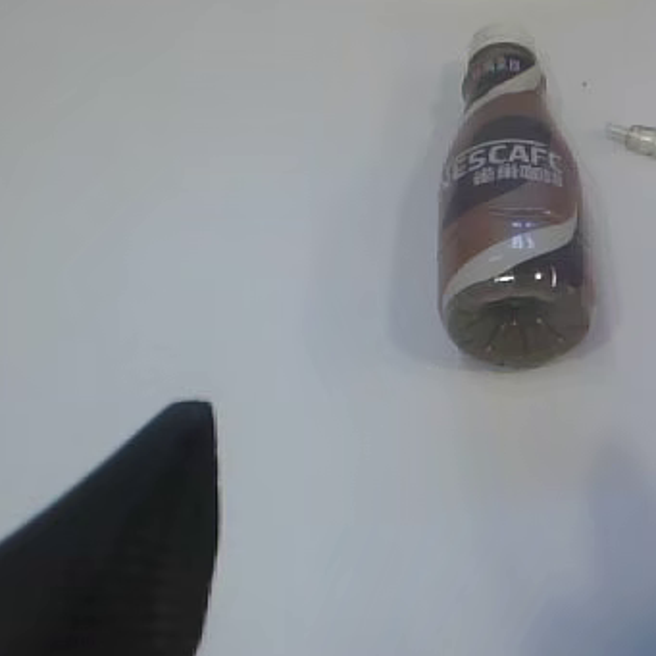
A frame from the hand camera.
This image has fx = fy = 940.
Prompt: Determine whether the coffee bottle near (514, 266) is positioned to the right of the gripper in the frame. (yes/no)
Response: Yes.

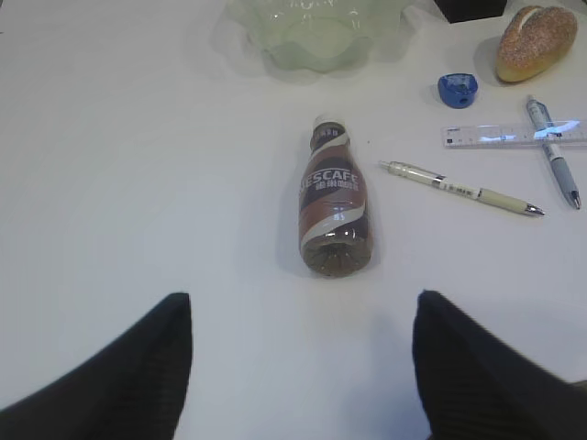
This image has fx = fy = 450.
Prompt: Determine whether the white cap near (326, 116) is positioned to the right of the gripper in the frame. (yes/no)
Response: Yes.

